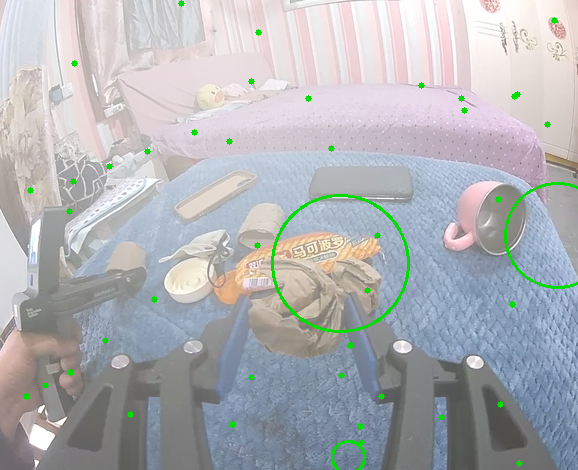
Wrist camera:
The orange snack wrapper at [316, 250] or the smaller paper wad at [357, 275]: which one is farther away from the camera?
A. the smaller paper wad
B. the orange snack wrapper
B. the orange snack wrapper
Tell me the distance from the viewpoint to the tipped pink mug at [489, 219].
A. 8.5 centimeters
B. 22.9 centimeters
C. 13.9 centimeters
B. 22.9 centimeters
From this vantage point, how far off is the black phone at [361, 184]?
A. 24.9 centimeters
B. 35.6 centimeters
B. 35.6 centimeters
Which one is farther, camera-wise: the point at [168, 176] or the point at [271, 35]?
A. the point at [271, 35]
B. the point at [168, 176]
A. the point at [271, 35]
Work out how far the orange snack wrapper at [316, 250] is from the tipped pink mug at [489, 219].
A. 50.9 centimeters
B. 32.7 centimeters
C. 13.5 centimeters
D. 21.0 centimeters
D. 21.0 centimeters
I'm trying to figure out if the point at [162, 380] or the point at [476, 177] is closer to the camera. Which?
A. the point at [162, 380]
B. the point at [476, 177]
A. the point at [162, 380]
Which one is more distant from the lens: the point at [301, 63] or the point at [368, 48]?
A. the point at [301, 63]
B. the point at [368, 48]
A. the point at [301, 63]
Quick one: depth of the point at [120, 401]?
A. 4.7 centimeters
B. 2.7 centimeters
A. 4.7 centimeters
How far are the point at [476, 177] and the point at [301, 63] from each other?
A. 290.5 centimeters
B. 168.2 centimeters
A. 290.5 centimeters
